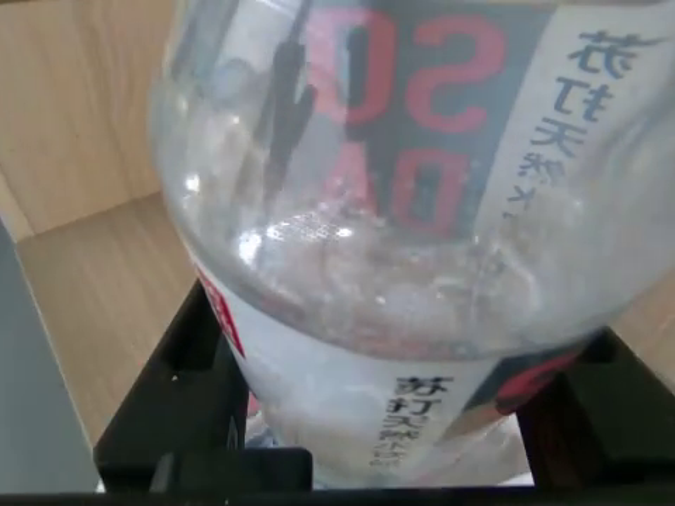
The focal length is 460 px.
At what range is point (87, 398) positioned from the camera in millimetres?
409

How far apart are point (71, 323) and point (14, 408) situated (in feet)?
2.995

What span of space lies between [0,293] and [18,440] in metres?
0.510

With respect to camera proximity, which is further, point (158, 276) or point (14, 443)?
point (14, 443)

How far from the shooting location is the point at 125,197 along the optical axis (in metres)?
0.591

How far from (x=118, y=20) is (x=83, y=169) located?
174 millimetres

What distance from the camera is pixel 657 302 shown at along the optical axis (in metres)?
0.432

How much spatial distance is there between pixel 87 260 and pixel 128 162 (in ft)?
0.430

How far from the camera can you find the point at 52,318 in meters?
0.466

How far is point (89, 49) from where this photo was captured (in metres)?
0.459

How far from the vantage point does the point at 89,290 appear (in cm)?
49.5

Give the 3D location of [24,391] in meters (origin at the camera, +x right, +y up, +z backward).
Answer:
(-0.804, -0.357, -1.160)

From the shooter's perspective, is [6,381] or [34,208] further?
[6,381]

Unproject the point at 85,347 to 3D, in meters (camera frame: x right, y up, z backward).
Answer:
(-0.248, -0.093, -0.446)

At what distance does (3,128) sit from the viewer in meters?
0.457

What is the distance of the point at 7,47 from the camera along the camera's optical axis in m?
0.417

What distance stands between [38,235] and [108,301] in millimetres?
152

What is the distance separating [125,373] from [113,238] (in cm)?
19.4

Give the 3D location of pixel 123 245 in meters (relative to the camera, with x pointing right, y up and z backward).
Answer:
(-0.255, 0.009, -0.543)

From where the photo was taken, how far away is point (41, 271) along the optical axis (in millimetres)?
508

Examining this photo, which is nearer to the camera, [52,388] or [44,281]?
[44,281]
